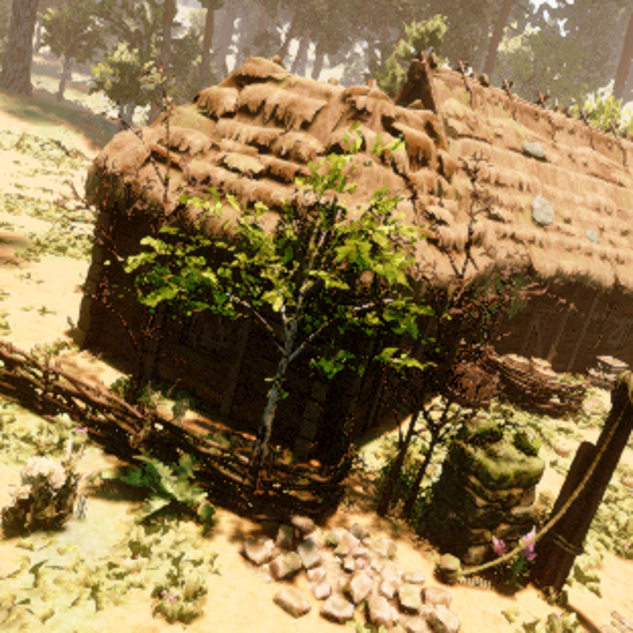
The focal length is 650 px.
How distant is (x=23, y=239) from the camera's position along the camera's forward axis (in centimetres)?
2064

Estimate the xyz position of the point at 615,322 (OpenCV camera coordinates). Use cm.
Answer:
(1011, 22, 2132)

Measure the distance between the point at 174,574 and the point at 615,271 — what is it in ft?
54.6

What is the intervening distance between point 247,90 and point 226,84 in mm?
734

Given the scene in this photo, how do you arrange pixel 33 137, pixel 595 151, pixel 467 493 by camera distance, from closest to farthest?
1. pixel 467 493
2. pixel 595 151
3. pixel 33 137

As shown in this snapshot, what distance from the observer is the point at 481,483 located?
9.32m

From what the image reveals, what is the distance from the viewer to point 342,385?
37.2 ft

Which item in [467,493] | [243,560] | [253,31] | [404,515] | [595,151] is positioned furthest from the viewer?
[253,31]

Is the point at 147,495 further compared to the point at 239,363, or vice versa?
the point at 239,363

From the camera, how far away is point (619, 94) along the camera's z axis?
203 ft

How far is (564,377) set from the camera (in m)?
20.4

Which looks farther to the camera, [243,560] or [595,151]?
[595,151]

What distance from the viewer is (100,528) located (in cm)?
871

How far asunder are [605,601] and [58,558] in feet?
26.0

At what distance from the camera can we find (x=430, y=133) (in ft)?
46.7

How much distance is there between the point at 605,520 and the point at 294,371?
6.38 meters

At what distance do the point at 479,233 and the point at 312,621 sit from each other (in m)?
9.10

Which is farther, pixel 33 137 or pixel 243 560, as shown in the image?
pixel 33 137

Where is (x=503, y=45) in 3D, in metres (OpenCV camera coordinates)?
(22.55, -32.32, 76.88)

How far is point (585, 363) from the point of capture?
69.9ft

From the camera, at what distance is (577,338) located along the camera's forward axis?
20.5 m

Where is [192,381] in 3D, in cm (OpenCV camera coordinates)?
(-242, 130, 1308)

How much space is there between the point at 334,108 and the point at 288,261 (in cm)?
337
